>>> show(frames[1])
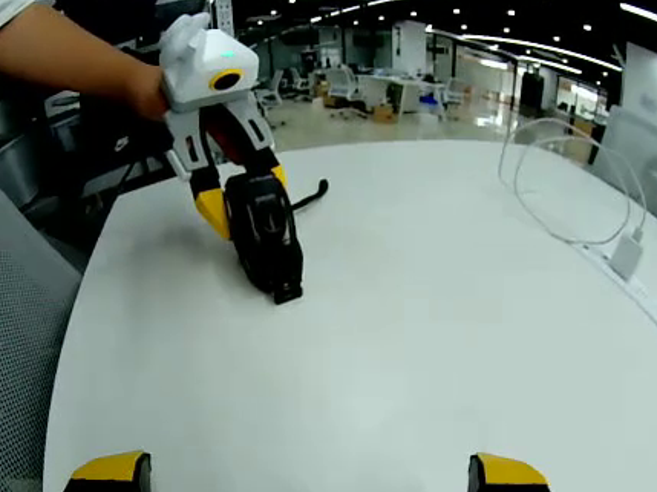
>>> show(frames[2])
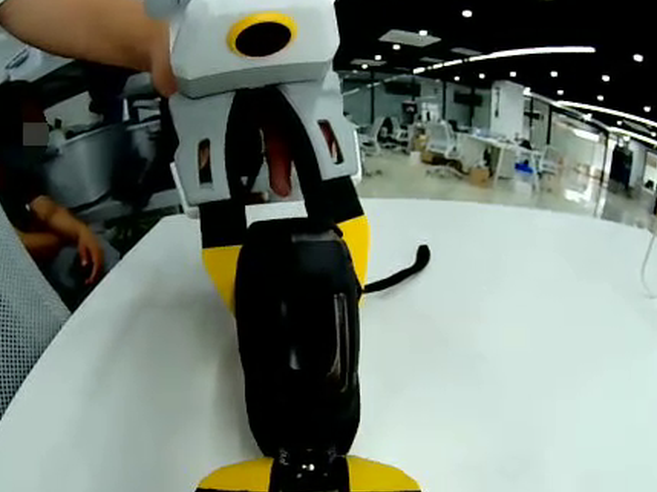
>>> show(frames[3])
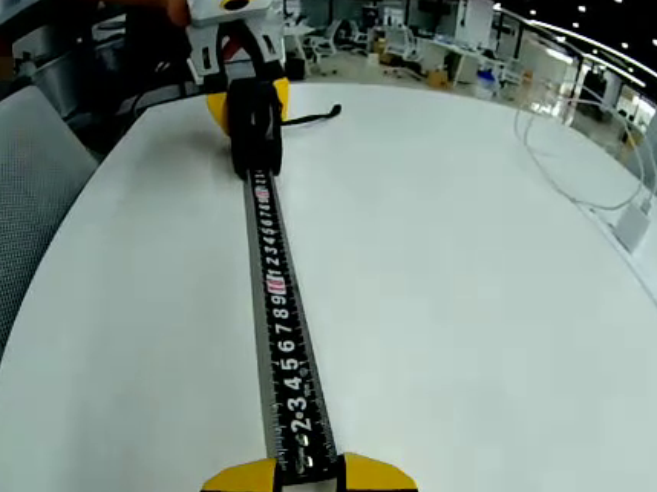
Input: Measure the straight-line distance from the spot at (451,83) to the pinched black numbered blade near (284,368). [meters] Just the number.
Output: 4.641
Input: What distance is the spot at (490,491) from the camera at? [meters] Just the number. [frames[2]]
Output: 0.097
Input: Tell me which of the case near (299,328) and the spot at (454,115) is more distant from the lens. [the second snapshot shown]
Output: spot at (454,115)
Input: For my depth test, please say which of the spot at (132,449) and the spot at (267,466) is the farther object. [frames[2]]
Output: spot at (132,449)
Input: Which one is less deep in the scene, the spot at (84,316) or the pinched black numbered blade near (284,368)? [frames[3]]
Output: pinched black numbered blade near (284,368)
